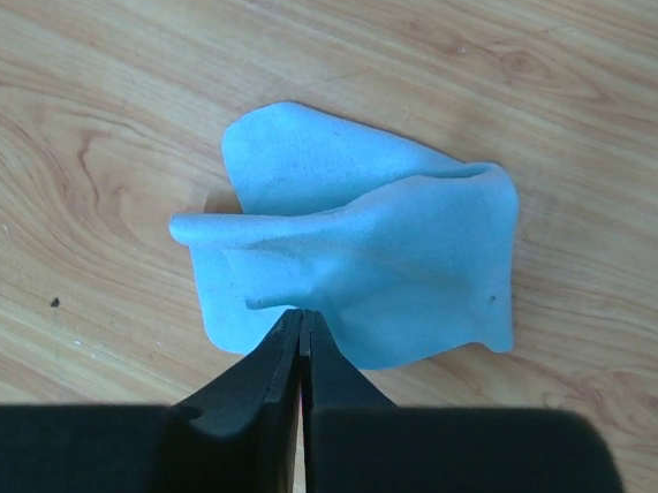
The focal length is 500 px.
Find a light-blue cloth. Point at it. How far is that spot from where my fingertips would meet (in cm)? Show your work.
Where the fingertips would meet: at (302, 321), depth ≈ 14.9 cm
Light-blue cloth: at (369, 236), depth ≈ 13.3 cm
Forward = object depth - fingertip depth = 13.3 - 14.9 = -1.6 cm
Right of the fingertips ≈ 1.8 cm
Down from the fingertips ≈ -2.5 cm
Total distance = √(forward² + right² + down²) = √((-1.6)² + 1.8² + (-2.5)²) = 3.5 cm
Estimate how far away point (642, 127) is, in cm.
12.5
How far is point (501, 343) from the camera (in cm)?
14.6
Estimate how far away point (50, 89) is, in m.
0.157
